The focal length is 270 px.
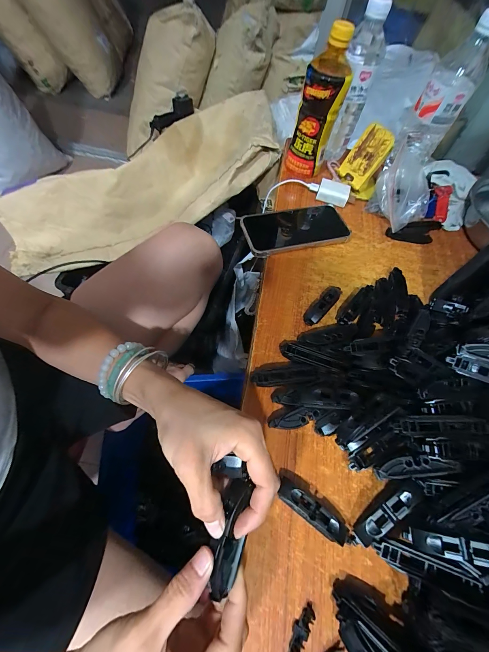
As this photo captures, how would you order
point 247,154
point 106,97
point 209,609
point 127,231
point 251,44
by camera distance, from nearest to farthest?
point 209,609
point 247,154
point 127,231
point 251,44
point 106,97

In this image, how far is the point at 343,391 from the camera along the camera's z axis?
28.2 cm

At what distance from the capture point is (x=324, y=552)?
0.800 feet

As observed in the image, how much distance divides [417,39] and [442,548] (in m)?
1.639

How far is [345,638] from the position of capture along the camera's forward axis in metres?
0.205

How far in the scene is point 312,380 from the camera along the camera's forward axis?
299 millimetres

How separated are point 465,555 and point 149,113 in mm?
1539

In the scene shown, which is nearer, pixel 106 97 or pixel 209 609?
pixel 209 609

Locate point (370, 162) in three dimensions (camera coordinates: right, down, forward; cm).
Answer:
(21.5, -27.8, 46.0)

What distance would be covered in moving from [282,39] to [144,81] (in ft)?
2.366

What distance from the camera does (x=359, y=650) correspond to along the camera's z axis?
198 mm

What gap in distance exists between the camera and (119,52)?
177.9 centimetres

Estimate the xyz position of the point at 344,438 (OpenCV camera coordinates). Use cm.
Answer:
(10.1, 11.3, 27.2)

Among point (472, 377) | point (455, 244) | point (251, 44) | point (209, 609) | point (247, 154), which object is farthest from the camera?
point (251, 44)

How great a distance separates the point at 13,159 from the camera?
3.578 feet

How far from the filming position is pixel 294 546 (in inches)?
9.61

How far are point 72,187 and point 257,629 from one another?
880mm

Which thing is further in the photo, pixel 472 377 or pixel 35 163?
pixel 35 163

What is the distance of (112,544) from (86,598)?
0.054 m

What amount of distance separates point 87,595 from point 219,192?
72.2 cm

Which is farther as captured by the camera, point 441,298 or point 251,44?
point 251,44

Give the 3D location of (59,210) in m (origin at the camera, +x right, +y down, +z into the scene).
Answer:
(-0.478, -0.299, 0.706)

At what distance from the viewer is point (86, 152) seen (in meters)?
1.407
